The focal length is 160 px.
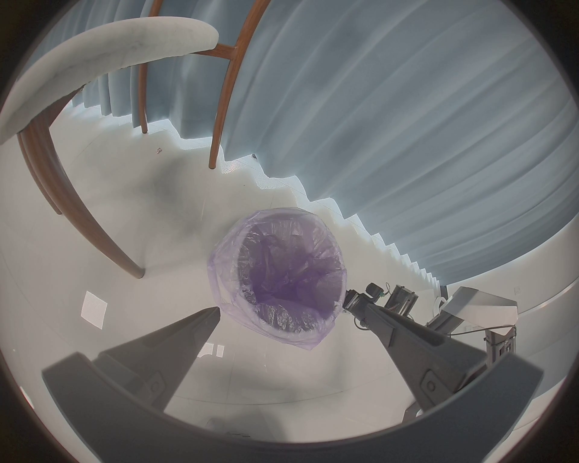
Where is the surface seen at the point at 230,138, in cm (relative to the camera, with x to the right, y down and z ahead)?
(-19.3, -30.8, 44.7)

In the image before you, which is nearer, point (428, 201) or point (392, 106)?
point (392, 106)

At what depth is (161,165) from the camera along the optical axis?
0.41m

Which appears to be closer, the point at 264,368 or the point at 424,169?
the point at 264,368

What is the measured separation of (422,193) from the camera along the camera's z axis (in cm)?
55.4

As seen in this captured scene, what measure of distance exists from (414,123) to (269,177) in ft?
1.77

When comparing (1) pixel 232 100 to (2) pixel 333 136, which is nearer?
(1) pixel 232 100

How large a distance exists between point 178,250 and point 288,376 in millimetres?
498

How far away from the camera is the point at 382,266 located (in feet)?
2.82

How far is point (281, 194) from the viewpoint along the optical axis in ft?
2.09

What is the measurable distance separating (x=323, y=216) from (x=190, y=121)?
2.222ft

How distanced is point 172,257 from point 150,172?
0.30m

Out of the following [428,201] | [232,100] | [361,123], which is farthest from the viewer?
[428,201]

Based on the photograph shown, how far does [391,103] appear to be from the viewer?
1.097 feet

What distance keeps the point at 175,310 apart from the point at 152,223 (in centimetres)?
24.6

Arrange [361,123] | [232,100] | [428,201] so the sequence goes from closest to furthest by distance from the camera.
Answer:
1. [232,100]
2. [361,123]
3. [428,201]

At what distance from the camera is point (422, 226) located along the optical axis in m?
0.69

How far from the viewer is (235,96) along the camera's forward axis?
1.073 ft

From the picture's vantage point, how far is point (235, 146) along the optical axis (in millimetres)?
487

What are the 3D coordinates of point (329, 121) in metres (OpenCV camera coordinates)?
(0.127, -0.349, 0.421)

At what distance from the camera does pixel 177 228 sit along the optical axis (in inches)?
15.22

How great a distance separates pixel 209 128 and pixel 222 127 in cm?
19.3

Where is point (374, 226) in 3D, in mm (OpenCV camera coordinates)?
(492, -33, 834)
